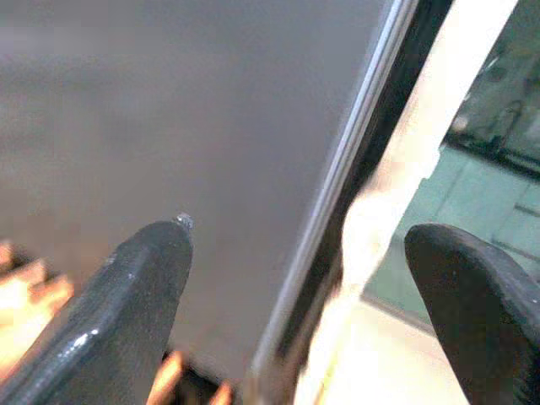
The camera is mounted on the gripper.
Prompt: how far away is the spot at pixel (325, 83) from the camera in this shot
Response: The depth of the spot at pixel (325, 83) is 16.6 cm.

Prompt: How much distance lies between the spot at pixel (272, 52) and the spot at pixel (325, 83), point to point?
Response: A string stretched from the spot at pixel (272, 52) to the spot at pixel (325, 83) would measure 3.0 cm.

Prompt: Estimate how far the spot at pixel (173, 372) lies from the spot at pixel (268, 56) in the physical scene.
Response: The distance of the spot at pixel (268, 56) from the spot at pixel (173, 372) is about 24.7 cm.

